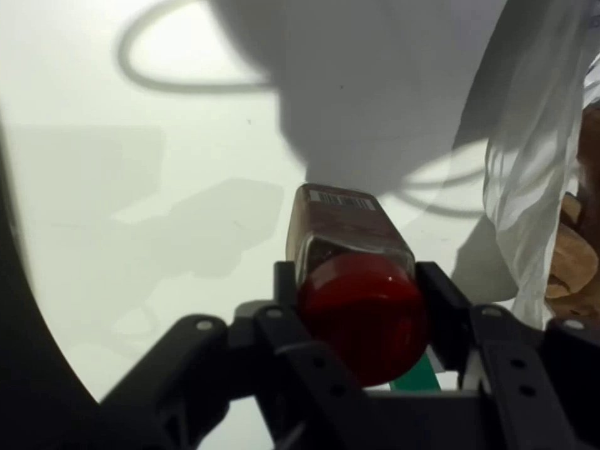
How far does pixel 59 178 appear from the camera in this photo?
331 mm

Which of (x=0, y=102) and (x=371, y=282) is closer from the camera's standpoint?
(x=371, y=282)

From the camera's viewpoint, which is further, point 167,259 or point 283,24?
point 167,259

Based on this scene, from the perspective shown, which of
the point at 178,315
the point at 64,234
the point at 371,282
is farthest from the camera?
the point at 178,315

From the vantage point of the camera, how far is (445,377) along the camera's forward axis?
17.95 inches

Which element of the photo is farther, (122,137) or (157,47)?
(122,137)

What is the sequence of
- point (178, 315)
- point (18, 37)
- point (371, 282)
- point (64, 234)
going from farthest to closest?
point (178, 315) > point (64, 234) > point (18, 37) > point (371, 282)

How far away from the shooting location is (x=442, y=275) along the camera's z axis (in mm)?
155

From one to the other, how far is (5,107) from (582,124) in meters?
0.380

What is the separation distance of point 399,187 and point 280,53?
130 mm

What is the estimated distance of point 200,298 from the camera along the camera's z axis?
39.2cm

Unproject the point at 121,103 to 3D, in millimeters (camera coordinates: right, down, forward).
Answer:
(-121, -82, 304)

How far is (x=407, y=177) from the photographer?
1.121ft

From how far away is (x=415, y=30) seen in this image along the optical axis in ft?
0.954

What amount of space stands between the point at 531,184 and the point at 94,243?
1.043 feet

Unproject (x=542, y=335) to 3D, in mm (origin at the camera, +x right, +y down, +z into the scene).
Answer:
(65, 30, 126)

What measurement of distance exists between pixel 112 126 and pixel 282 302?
237mm

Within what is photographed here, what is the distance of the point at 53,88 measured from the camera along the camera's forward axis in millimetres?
297

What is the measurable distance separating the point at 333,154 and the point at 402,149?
1.93 inches

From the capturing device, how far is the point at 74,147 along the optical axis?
0.320m

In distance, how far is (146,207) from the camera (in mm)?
345

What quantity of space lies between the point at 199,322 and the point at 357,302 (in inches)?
2.17

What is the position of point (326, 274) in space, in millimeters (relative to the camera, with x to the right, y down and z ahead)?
(9, 17, 156)
